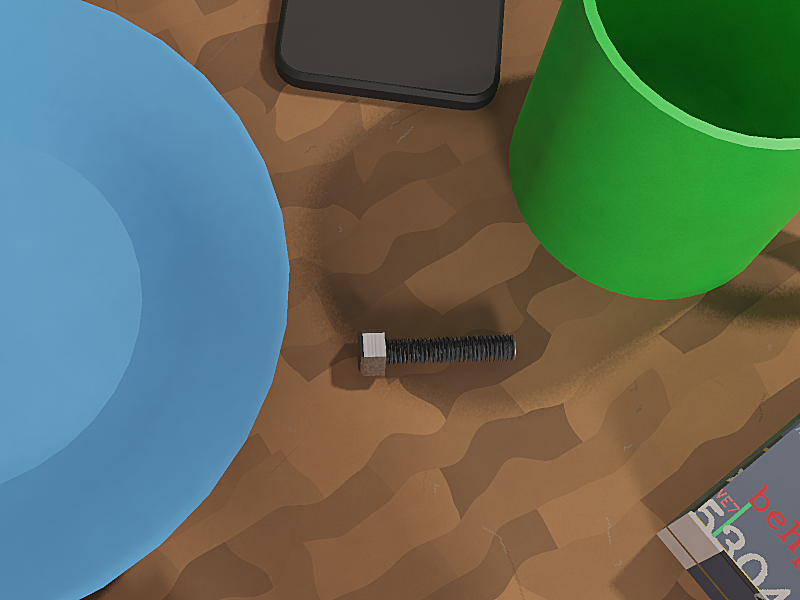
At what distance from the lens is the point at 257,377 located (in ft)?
1.036

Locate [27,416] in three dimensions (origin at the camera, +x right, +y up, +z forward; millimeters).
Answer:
(-103, -32, 325)

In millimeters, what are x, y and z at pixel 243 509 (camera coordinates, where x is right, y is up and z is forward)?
(-43, -58, 326)

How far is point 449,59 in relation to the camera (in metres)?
0.380

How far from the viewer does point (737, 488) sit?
0.313 metres

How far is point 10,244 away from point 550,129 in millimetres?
160

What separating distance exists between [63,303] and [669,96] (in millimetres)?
204

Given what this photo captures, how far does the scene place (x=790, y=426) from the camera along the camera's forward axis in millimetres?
323

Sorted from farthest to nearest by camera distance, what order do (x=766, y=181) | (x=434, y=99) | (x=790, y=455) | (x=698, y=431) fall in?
1. (x=434, y=99)
2. (x=698, y=431)
3. (x=790, y=455)
4. (x=766, y=181)

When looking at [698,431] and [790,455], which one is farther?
[698,431]

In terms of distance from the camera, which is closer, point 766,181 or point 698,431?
point 766,181

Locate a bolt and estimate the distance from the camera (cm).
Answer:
(428,350), 34.0 cm

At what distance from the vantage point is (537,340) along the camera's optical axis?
35.4cm

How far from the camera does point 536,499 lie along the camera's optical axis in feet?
1.101

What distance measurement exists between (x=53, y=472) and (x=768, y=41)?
0.808 feet

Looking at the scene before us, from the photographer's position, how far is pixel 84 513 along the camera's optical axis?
30.7cm

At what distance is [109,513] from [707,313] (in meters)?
0.188

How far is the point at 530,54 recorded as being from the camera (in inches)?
15.50
